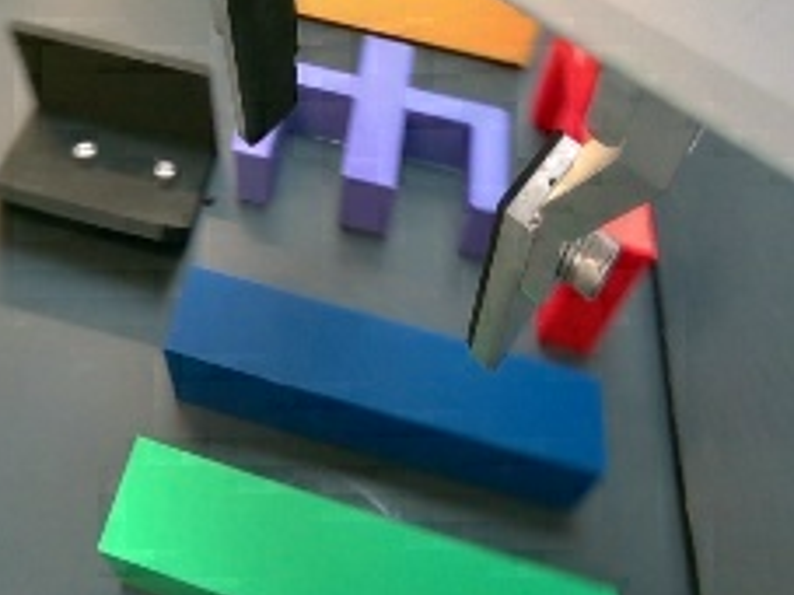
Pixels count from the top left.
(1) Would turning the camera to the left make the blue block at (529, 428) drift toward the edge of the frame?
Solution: yes
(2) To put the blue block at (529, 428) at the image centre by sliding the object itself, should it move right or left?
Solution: left
